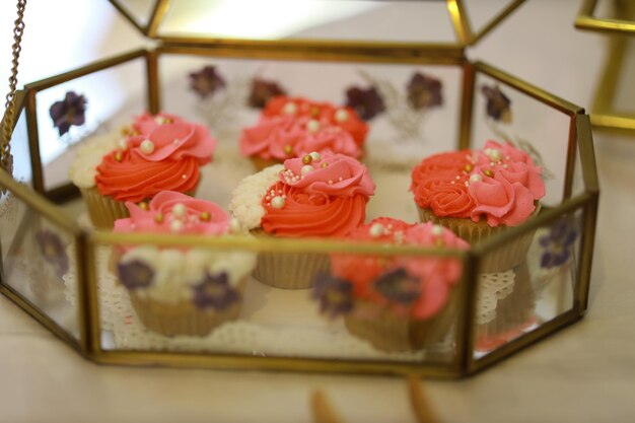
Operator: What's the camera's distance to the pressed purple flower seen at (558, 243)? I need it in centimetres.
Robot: 61.9 cm
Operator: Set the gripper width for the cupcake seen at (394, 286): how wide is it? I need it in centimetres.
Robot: 5.8 cm
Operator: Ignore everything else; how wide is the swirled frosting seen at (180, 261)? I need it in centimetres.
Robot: 5.8 cm
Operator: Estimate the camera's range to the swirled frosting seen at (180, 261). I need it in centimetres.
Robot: 58.1 cm
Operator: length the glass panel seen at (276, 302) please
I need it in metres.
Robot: 0.147 m
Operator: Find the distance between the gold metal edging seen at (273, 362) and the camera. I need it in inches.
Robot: 23.7 in
